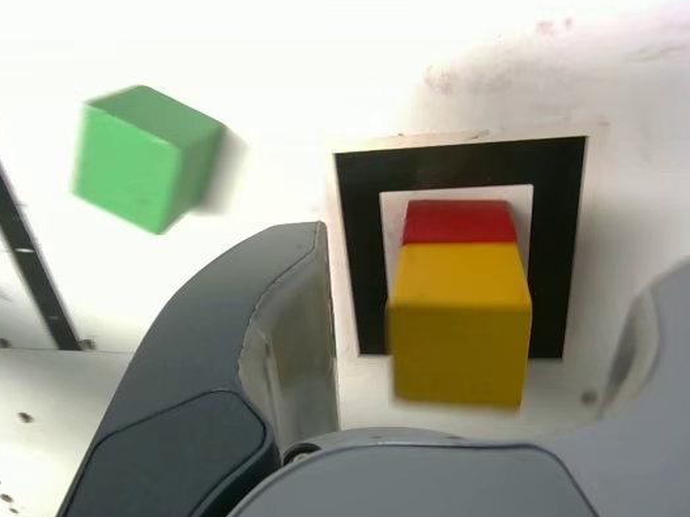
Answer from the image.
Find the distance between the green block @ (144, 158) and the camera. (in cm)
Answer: 19 centimeters
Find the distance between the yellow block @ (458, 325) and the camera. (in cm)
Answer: 15 centimeters
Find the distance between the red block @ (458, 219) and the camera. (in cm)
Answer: 20 centimeters
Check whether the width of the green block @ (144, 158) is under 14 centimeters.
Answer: Yes
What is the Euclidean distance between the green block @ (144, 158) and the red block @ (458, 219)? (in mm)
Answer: 121 millimeters
